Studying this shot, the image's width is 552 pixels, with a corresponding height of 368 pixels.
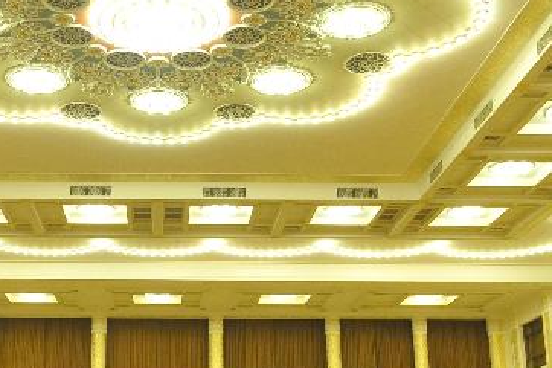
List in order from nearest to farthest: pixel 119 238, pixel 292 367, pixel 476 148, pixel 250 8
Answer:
pixel 250 8, pixel 476 148, pixel 119 238, pixel 292 367

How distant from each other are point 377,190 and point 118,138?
153 inches

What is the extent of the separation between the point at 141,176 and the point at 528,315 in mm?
8370

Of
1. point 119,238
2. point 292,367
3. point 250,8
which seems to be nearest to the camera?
point 250,8

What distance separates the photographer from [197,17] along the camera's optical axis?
8.76m

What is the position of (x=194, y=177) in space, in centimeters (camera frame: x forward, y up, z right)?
(1302, 8, -113)

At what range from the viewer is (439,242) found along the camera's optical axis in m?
15.6

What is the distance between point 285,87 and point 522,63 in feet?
7.74

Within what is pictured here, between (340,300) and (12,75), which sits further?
(340,300)

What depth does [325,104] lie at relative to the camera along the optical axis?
11.0m

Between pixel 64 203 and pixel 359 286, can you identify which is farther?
pixel 359 286

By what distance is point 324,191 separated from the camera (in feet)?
44.0

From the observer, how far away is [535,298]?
56.8ft

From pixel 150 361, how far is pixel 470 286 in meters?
6.03

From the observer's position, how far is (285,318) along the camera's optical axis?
18453 mm

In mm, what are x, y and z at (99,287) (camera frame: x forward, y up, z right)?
(16108, -1797, -3049)

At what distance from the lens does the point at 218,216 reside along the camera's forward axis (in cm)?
1429

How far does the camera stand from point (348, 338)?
18.5 meters

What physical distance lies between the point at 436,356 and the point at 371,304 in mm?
1921

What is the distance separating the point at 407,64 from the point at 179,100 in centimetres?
244

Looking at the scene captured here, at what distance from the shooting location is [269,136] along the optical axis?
1173 cm

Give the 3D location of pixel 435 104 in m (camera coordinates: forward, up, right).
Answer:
(11.09, 0.88, 1.76)
